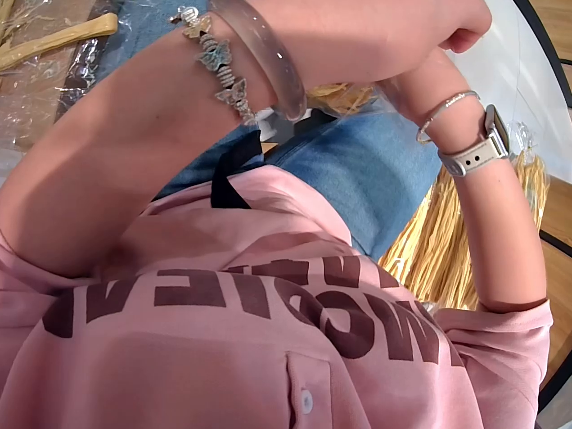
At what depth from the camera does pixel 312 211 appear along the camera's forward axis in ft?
1.094

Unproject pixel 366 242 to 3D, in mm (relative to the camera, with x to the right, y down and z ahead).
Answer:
(112, 38, 373)

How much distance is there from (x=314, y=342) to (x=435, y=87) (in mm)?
162

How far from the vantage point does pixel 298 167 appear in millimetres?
379

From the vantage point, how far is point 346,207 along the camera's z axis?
1.199ft

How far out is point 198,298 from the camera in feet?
0.352

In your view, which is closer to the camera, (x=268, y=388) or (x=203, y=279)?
(x=268, y=388)

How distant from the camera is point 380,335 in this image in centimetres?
13.6

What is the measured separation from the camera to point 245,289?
12.5cm

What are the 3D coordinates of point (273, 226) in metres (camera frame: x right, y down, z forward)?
(-0.010, 0.009, 0.219)

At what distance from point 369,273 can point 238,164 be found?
18.0cm

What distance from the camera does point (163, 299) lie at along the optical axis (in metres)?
0.102

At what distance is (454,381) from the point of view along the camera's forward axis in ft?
0.432

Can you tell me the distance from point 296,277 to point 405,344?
86mm

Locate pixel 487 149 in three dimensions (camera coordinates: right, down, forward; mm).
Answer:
(125, -42, 135)

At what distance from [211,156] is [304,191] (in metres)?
0.117

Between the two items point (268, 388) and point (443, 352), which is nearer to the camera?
point (268, 388)

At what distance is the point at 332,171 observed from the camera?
0.370m

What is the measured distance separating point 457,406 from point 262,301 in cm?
14.9

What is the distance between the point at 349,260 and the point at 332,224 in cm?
14.0
